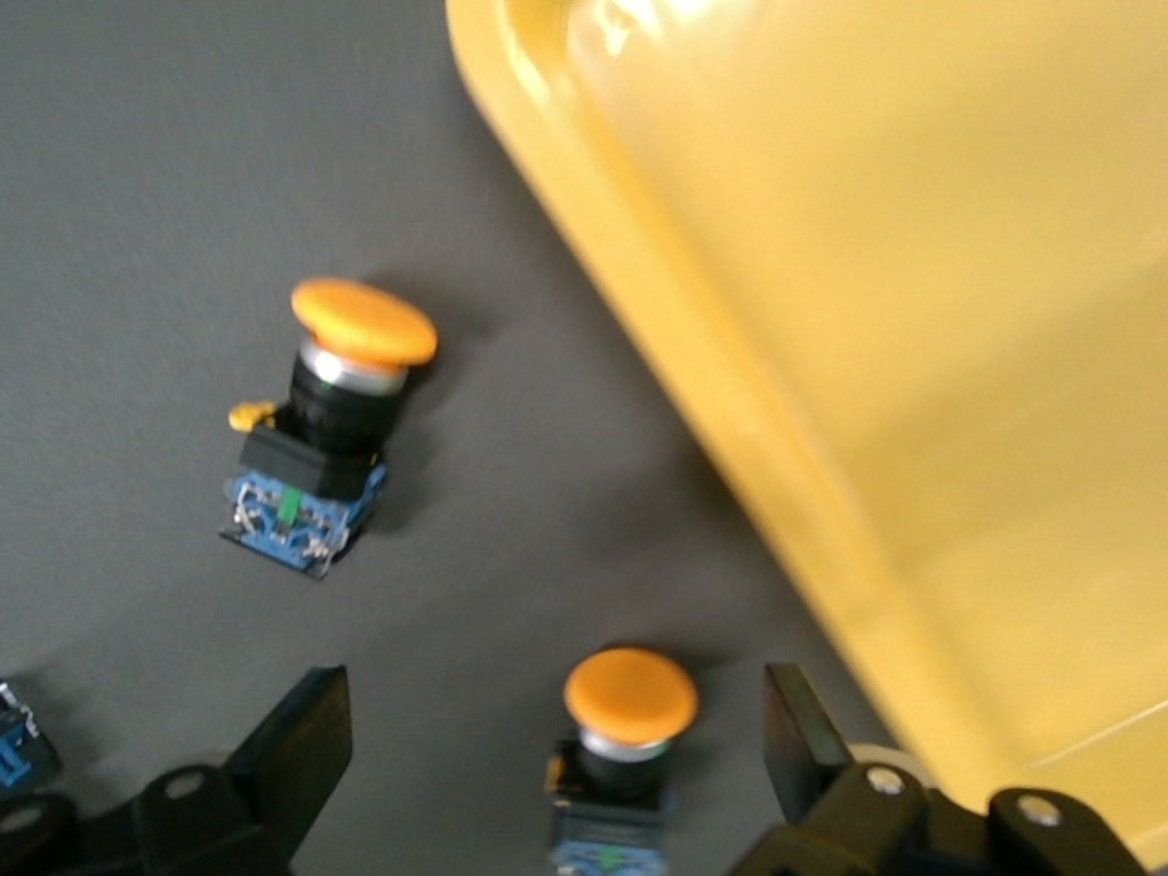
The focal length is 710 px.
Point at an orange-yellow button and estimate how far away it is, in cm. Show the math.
Position in the image: (630, 694)
Opposite edges: (564, 697), (696, 697)
Size in the image = 696 − 564 = 132 px
Real size ≈ 4.2 cm
Depth = focal length × real size / size in the image = 710 × 4.2 / 132 = 22.6 cm
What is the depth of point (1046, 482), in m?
0.217
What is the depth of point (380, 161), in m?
0.198
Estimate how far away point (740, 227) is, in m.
0.198
